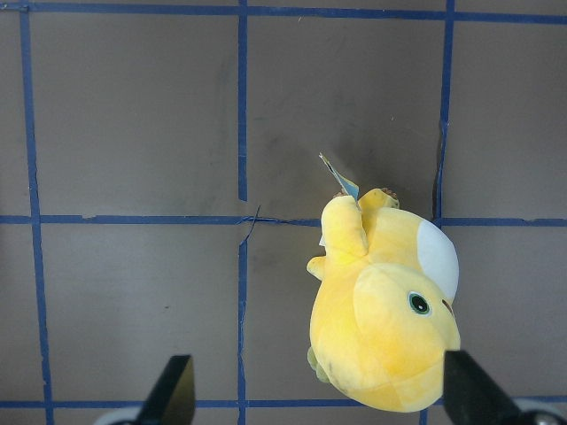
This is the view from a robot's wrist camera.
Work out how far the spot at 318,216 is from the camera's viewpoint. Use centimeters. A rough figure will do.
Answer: ~48 cm
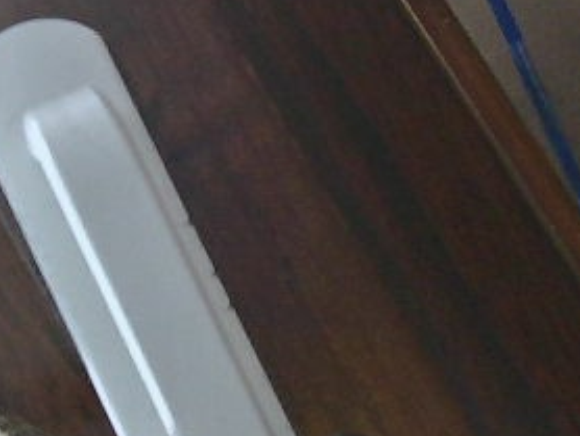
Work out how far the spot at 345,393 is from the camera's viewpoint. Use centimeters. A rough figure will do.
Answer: ~28 cm
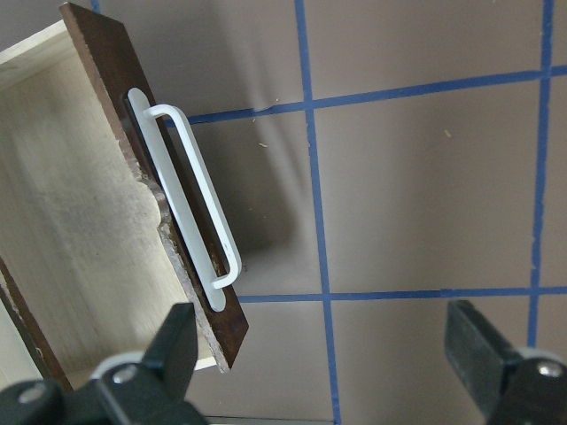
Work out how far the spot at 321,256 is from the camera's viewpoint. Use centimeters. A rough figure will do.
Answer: ~50 cm
